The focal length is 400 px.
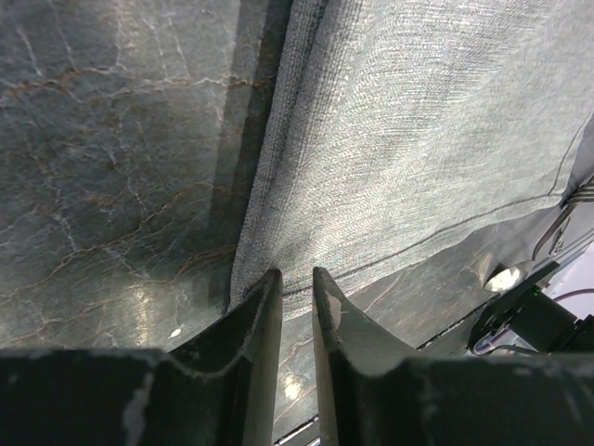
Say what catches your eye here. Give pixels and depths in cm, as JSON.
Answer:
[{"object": "spoon", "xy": [505, 277], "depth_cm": 37.8}, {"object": "silver fork", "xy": [590, 192], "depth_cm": 40.9}]

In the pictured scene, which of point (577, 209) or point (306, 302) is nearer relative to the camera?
point (306, 302)

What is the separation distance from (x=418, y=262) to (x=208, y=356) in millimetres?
188

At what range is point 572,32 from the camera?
17.5 centimetres

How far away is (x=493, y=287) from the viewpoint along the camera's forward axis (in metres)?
0.387

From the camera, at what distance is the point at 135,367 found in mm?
33

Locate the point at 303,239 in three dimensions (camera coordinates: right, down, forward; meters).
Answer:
(0.002, 0.006, 0.142)

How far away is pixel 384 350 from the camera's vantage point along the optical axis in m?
0.073

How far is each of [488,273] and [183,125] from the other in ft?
1.123

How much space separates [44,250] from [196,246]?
39mm

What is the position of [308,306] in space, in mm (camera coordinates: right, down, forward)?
(5, 36, 173)

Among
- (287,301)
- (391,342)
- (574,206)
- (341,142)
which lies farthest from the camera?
(574,206)

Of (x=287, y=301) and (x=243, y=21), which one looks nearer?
(x=243, y=21)

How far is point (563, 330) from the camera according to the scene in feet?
1.529

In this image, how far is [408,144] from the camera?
147 millimetres

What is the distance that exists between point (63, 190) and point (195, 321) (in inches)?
2.74

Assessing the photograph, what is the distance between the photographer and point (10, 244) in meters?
0.085

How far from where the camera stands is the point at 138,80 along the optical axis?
81 millimetres
